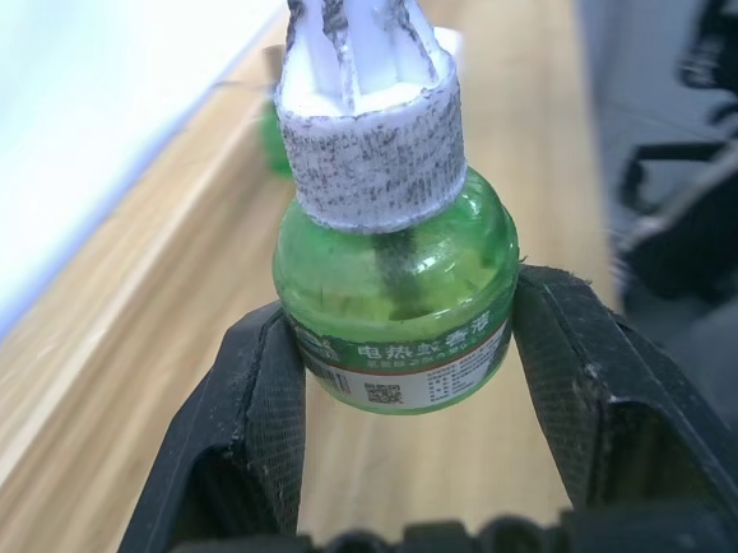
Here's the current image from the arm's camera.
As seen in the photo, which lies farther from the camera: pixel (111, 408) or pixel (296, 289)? Pixel (111, 408)
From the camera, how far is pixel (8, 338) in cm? Approximately 22.1 cm
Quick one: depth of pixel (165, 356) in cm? Approximately 21.3 cm
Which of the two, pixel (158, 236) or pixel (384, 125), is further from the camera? Pixel (158, 236)
